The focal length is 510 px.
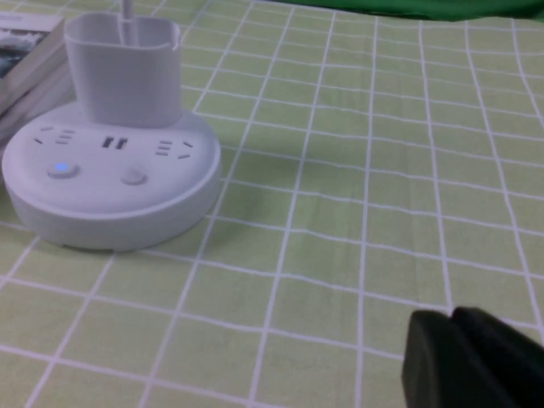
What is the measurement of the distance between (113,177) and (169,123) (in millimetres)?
63

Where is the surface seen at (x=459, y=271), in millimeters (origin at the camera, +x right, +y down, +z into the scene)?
(110, 40, 305)

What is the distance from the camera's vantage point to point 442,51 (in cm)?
53.9

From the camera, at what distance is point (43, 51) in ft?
1.35

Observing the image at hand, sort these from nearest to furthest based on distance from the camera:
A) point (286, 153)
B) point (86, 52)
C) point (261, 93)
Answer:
point (86, 52) < point (286, 153) < point (261, 93)

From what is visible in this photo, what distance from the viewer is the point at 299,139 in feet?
1.31

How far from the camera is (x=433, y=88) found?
0.48m

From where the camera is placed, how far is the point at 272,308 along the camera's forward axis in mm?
274

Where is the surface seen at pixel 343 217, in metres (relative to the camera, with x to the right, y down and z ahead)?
(0.046, 0.009, 0.334)

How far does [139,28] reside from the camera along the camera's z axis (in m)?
0.33

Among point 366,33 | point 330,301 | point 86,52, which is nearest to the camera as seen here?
point 330,301

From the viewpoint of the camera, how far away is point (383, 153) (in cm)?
39.3

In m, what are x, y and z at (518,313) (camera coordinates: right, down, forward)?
(0.134, 0.060, 0.284)

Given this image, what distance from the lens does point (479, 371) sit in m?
0.09

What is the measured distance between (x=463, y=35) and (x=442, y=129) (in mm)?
201

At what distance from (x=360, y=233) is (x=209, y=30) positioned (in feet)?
1.05

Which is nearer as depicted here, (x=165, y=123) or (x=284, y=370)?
(x=284, y=370)

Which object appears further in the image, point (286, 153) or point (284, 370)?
point (286, 153)

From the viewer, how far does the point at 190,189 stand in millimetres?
302

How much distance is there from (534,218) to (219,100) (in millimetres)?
255

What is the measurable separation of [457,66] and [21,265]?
0.43 metres

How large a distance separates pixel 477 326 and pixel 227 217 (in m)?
0.24

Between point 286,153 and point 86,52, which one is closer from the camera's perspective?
point 86,52
